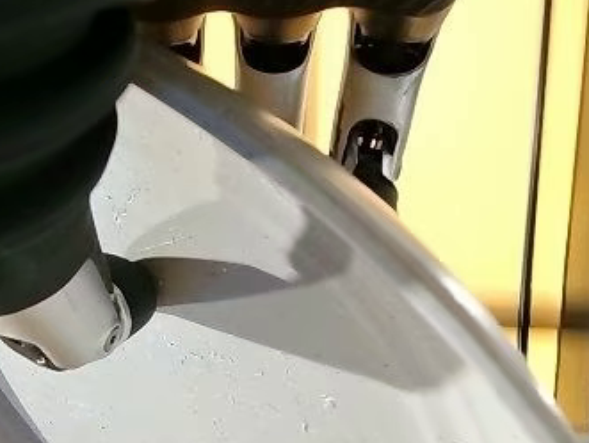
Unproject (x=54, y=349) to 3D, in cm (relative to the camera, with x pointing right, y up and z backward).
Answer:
(-3.8, -2.0, -8.3)

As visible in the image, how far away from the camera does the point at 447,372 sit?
95mm

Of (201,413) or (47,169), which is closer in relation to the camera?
(47,169)

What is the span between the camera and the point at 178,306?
12.4 cm

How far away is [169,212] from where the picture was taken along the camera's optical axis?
0.365ft

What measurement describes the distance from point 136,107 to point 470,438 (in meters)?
0.081

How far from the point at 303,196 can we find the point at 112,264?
0.061 m

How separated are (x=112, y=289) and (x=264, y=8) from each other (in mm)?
54

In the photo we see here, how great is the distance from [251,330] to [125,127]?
49 mm

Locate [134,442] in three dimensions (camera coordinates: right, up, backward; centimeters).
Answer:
(-4.7, -6.6, -15.7)

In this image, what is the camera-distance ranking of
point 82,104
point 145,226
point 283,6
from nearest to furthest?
point 82,104, point 283,6, point 145,226

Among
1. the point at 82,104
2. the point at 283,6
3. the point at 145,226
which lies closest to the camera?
the point at 82,104

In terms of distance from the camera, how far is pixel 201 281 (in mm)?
118

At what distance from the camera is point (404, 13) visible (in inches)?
3.71

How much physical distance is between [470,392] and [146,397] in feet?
0.291

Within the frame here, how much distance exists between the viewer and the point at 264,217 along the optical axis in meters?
0.100

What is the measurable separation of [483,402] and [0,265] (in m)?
0.071

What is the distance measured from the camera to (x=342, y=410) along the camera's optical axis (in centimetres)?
11.8

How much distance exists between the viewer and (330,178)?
72 mm

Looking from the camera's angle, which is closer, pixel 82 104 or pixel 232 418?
pixel 82 104

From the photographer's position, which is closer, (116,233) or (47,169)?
(47,169)

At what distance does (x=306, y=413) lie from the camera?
4.89 inches

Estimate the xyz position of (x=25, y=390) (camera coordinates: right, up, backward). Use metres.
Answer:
(-0.086, -0.053, -0.165)
